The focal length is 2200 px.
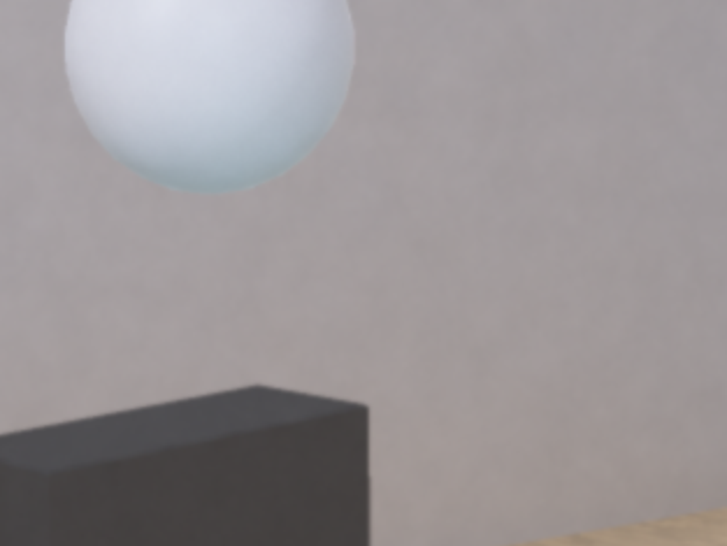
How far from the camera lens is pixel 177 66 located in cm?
51.6

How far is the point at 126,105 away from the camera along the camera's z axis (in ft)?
1.72

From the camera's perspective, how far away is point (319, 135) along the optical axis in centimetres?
54.5

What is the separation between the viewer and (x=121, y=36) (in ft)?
1.71

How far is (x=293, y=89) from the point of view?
0.53 metres
